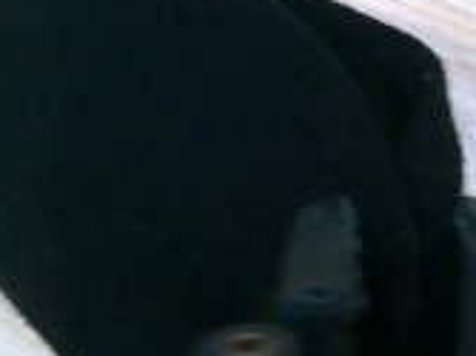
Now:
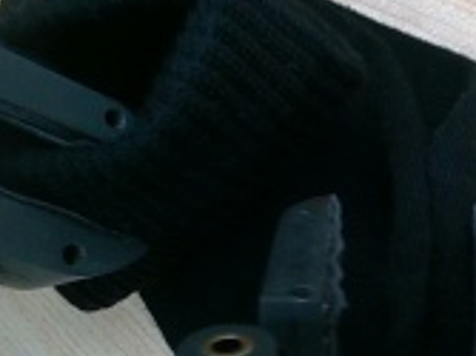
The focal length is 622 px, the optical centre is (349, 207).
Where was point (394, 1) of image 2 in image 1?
out of view
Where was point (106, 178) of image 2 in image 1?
moved
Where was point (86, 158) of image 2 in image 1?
moved
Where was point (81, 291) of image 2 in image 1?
on the gripper
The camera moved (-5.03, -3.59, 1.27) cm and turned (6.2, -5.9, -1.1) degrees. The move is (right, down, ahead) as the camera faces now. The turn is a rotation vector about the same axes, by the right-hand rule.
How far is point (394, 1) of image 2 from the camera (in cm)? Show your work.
In image 1: out of view, so can't triangulate
Estimated depth ~ 15.7 cm
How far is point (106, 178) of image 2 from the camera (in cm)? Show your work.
In image 1: it moved, so can't triangulate
Estimated depth ~ 8.5 cm
